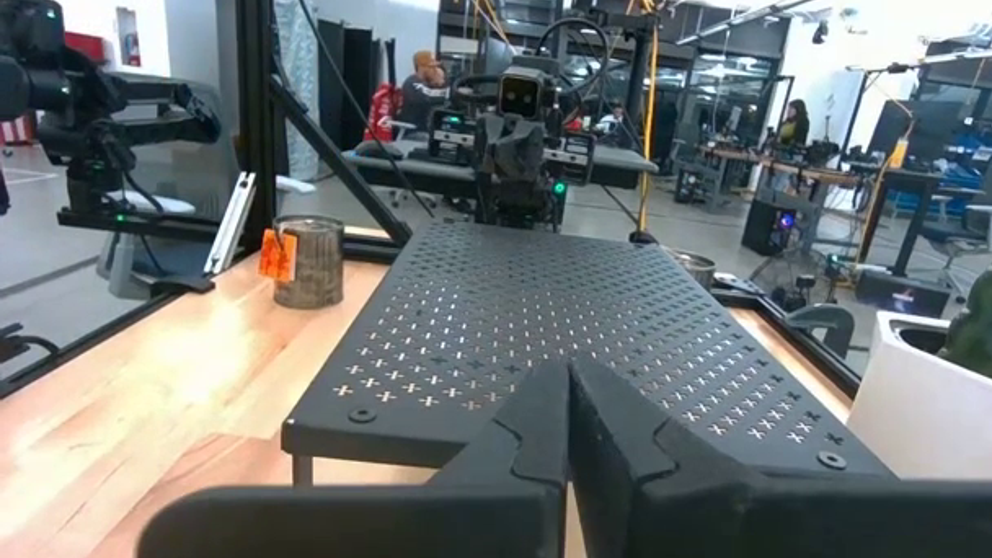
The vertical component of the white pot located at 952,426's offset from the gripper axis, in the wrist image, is 11.9 cm down.
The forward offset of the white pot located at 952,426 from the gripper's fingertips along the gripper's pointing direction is 14.8 cm.
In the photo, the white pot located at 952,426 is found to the right of the gripper.
